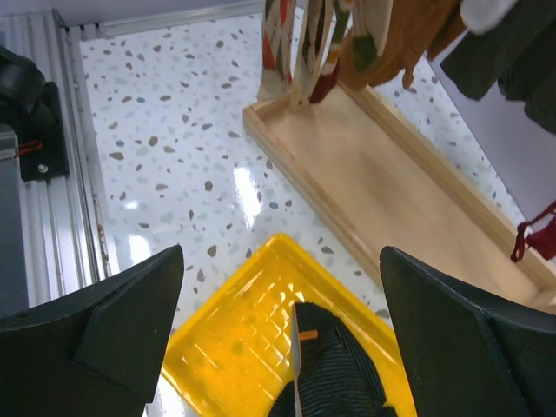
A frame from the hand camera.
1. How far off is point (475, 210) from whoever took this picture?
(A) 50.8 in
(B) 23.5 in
B
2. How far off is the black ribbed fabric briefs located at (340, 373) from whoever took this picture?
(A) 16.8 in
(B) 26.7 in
A
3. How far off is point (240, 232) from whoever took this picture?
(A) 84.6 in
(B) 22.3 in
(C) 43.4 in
B
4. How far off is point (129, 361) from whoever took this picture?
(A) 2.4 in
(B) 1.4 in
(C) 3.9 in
C
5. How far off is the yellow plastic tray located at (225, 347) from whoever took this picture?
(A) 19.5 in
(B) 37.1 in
A
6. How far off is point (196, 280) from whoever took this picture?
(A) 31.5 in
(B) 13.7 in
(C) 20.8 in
C
